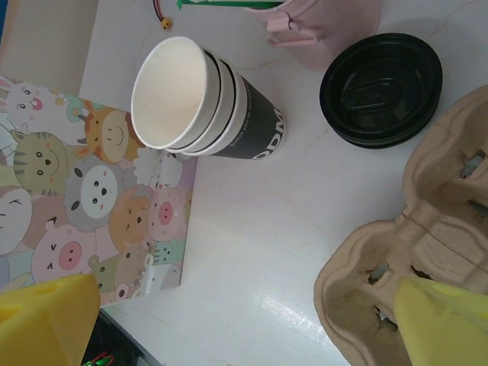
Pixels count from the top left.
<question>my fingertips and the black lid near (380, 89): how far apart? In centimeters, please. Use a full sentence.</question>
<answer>The Euclidean distance from the gripper fingertips to the black lid near (380, 89) is 22.5 cm.</answer>
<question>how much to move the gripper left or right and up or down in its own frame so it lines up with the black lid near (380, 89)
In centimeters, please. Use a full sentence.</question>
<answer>The alignment correction needed for the black lid near (380, 89) in the end effector's frame is 11.3 cm right and 3.0 cm up.</answer>
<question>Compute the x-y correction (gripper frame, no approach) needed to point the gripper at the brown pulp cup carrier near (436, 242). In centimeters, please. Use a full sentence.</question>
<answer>To center the brown pulp cup carrier near (436, 242) on the tool axis, the gripper moves 12.1 cm right and 4.7 cm down.</answer>
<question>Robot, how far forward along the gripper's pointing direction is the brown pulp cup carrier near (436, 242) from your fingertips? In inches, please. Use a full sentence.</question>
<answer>Ignoring sideways offset, the brown pulp cup carrier near (436, 242) is ahead of the fingertips along the approach axis by 3.3 in.</answer>
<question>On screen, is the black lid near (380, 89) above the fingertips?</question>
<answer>Yes.</answer>
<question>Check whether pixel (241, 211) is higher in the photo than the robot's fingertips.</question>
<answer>Yes.</answer>
